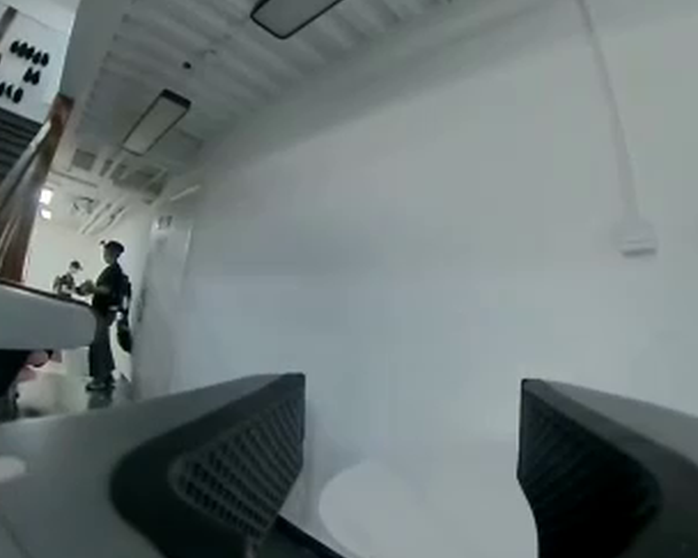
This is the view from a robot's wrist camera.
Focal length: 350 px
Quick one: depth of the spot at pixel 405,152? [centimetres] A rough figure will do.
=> roughly 126 centimetres
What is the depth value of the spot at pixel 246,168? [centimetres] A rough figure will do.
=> roughly 220 centimetres
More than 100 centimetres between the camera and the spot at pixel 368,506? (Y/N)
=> N
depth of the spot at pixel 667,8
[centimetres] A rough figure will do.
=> roughly 57 centimetres
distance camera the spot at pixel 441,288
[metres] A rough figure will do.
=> roughly 1.09 metres
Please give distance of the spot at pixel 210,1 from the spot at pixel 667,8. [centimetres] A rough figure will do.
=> roughly 195 centimetres
